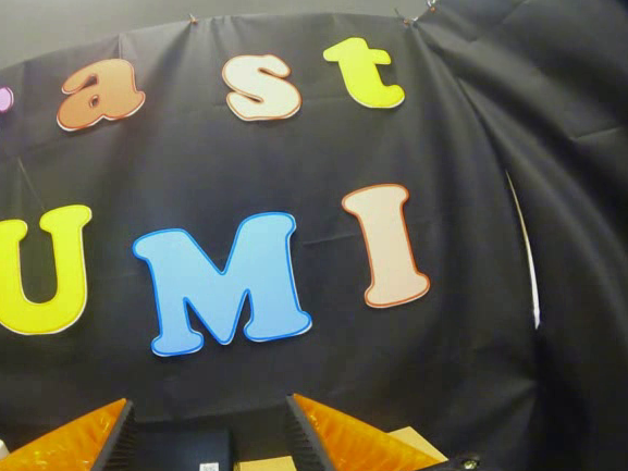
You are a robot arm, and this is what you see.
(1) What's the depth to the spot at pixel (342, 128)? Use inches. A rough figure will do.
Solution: 33
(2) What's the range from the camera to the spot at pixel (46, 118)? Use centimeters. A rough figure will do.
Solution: 62
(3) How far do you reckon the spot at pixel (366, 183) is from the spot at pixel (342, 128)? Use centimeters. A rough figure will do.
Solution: 16
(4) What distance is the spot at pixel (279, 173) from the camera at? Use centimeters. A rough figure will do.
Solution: 75
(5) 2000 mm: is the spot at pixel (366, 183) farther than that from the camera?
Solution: nope
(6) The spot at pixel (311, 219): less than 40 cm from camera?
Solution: nope
